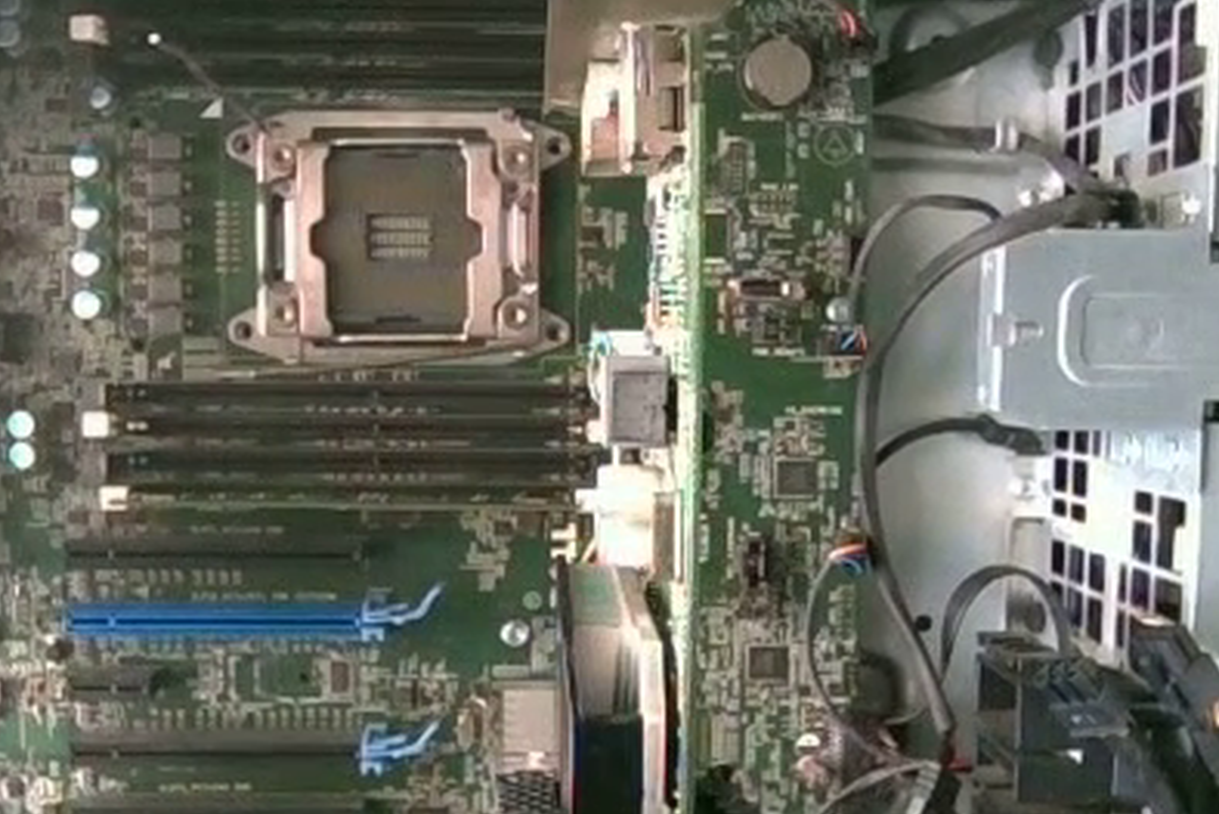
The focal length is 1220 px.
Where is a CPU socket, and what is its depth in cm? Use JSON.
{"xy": [400, 215], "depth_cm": 36.5}
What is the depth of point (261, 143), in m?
0.362
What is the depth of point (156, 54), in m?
0.359
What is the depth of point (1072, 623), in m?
0.372
